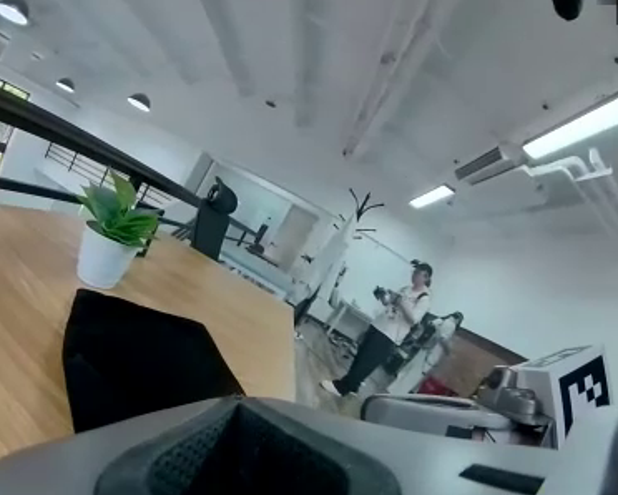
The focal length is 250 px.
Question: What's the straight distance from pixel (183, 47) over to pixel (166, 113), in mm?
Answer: My estimate is 1843 mm.

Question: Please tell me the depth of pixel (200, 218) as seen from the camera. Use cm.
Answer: Looks like 119.8 cm.

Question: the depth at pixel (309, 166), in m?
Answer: It's roughly 5.493 m from the lens.

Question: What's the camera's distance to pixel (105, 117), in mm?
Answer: I'd say 4830 mm.

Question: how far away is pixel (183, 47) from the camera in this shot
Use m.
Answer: Somewhere near 3.753 m.

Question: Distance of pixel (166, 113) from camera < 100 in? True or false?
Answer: false

